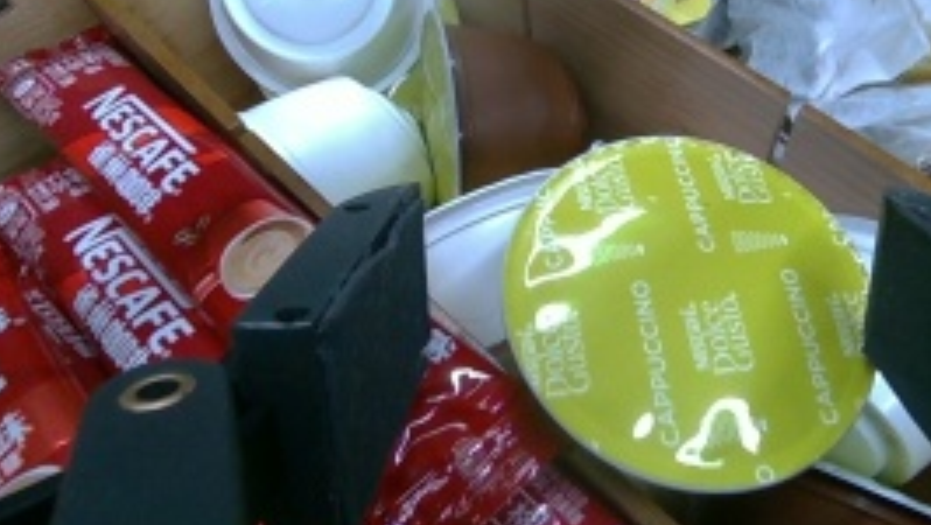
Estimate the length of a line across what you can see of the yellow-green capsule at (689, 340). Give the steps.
Actual span ≈ 5.0 cm
Edges: (689, 138), (689, 488)
Apparent span = 488 − 138 = 350 px
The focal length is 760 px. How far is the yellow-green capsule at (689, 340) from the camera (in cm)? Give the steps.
Distance = focal length × actual span / apparent span = 760 × 5.0 / 350 = 10.9 cm
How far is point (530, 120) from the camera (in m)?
0.16
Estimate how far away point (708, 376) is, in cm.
9.7
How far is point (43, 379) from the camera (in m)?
0.11
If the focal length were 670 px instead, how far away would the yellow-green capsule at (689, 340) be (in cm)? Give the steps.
Distance = focal length × actual span / apparent span = 670 × 5.0 / 350 = 9.6 cm
